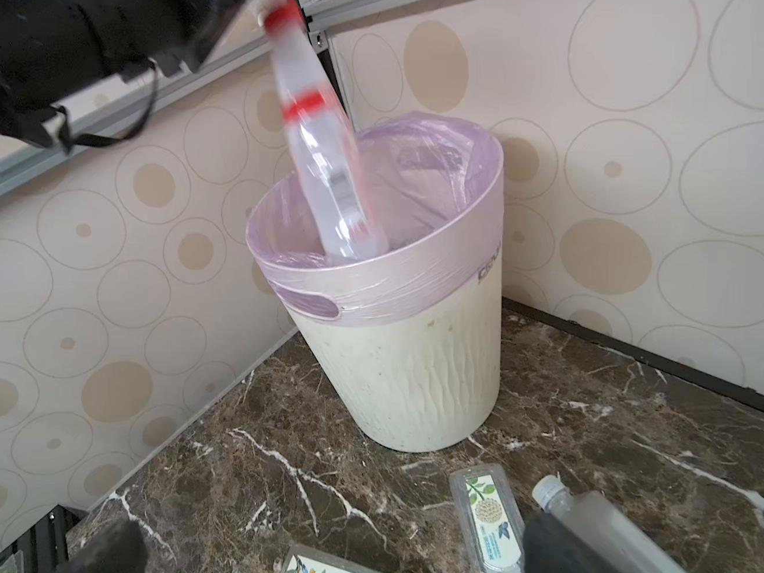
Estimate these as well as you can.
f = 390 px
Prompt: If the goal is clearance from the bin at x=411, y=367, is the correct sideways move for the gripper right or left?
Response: left

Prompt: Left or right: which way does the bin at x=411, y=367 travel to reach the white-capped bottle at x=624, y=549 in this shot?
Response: right

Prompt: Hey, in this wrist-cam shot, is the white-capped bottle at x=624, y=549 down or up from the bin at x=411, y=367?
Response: down

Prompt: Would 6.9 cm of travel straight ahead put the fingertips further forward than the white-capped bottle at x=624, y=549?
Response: no

